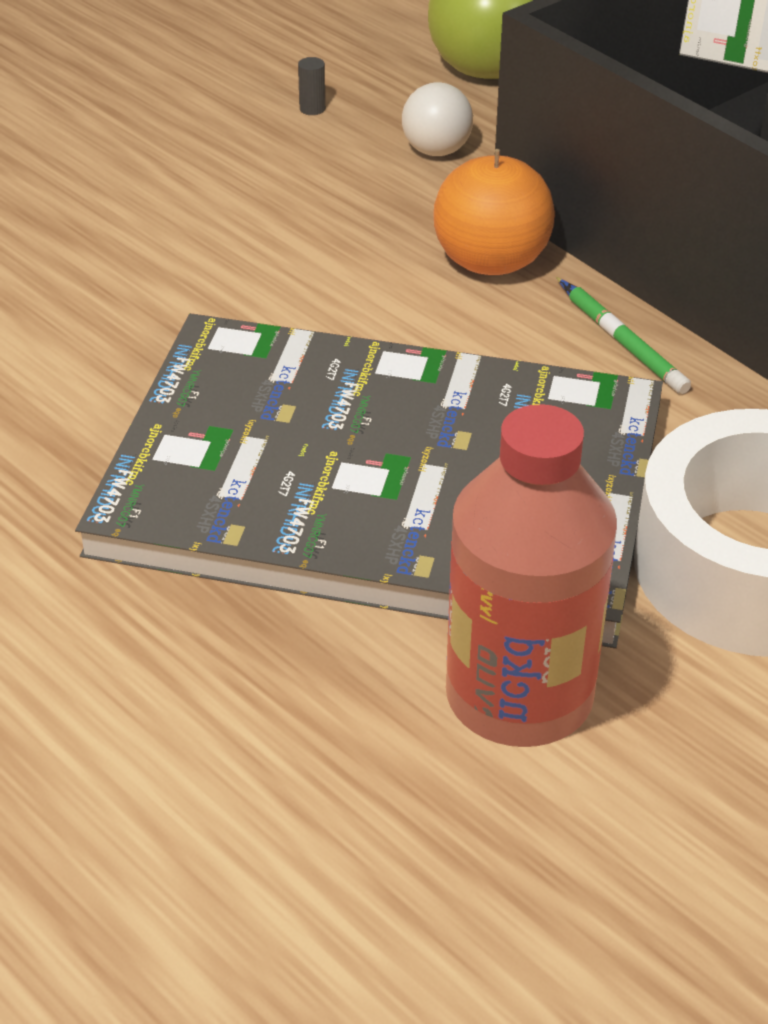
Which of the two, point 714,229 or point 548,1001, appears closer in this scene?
point 548,1001

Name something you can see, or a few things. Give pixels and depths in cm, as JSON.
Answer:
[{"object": "bottle", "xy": [529, 585], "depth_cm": 62.8}, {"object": "book", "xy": [342, 461], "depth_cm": 79.5}]

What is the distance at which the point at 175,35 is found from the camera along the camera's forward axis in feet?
3.72

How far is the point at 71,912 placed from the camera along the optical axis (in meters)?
0.64

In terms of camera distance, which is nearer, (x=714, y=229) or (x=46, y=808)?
(x=46, y=808)

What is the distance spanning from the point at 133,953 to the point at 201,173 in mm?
531

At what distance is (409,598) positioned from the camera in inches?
29.24

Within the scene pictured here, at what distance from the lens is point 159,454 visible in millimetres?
798

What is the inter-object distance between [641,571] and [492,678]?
0.391ft

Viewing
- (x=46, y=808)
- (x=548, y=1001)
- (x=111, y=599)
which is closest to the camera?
(x=548, y=1001)

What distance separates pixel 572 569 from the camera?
626mm

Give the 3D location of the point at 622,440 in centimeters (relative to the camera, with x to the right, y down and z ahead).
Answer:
(11.4, -3.4, 80.6)

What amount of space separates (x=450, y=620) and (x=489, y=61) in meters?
0.50

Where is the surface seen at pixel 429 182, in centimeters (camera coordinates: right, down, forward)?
(2.7, -19.5, 100.2)

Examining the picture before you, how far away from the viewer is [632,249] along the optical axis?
0.91m

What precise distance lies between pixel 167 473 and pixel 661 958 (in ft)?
1.05

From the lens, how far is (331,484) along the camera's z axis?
2.569 feet

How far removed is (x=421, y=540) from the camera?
75.6 cm
